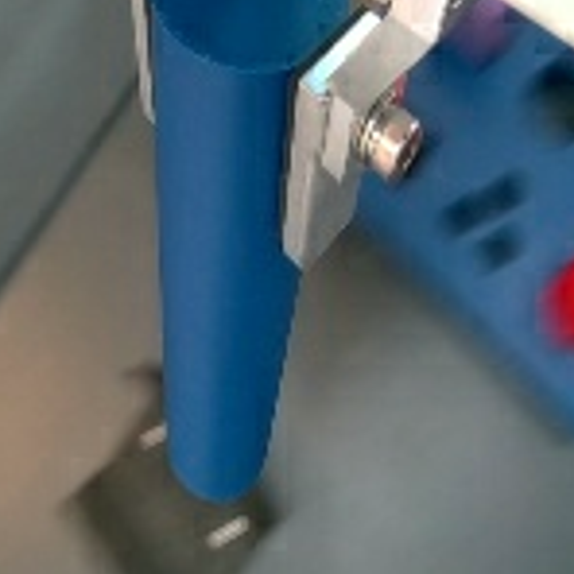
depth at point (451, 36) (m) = 0.41
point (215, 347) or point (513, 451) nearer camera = point (215, 347)
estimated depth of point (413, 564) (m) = 0.43
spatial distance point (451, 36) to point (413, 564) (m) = 0.27
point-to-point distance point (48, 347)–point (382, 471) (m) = 0.28
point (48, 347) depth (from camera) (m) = 0.49
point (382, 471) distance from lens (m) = 0.44
